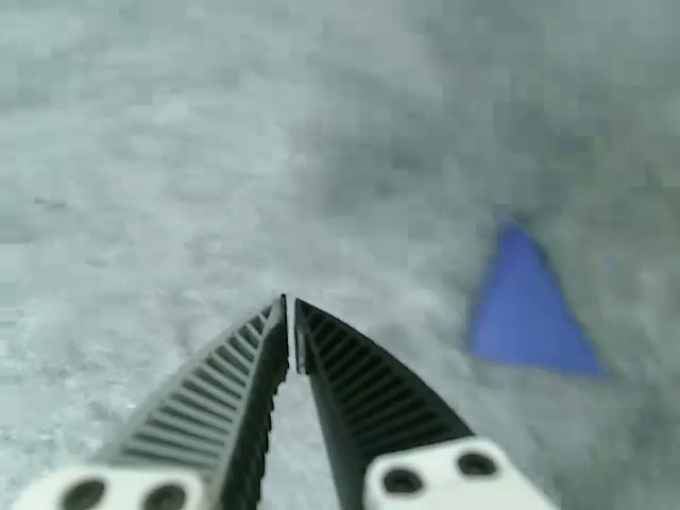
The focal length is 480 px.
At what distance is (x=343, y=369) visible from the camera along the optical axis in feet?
0.324

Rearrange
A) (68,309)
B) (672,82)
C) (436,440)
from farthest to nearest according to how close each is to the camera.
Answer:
(68,309)
(672,82)
(436,440)

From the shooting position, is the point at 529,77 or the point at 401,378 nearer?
the point at 401,378

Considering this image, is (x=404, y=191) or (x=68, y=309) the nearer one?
(x=404, y=191)

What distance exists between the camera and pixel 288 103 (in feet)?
0.453

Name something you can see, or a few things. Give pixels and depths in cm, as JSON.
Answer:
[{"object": "loose blue triangle", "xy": [527, 308], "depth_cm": 15.4}]

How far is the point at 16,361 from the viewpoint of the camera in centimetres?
17.4

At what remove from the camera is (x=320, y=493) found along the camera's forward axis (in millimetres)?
183

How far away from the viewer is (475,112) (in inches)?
5.36

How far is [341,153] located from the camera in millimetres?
142

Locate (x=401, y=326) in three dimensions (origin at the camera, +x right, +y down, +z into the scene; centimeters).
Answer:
(2.3, 2.5, 15.8)

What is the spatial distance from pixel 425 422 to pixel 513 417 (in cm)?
9.8

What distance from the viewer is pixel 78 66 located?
139mm

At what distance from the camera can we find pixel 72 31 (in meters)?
0.137

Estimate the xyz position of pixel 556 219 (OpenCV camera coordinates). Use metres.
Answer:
(0.068, -0.009, 0.145)

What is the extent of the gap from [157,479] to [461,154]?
112 millimetres

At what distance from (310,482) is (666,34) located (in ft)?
0.599

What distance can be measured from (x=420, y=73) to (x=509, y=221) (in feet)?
0.167
